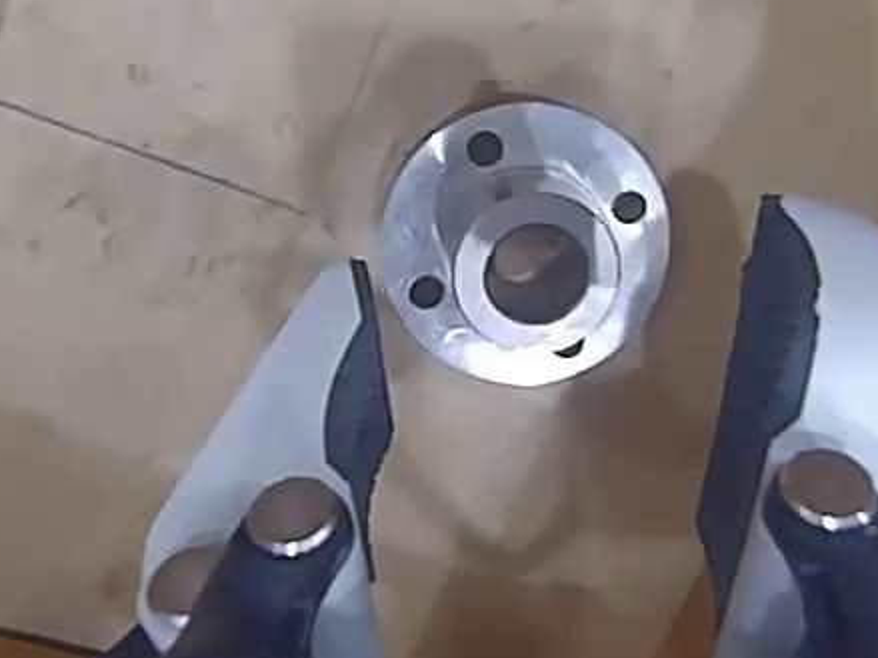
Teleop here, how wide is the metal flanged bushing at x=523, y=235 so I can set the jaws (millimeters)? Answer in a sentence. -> A grasp on the metal flanged bushing at x=523, y=235 requires a jaw opening of about 54 millimetres.
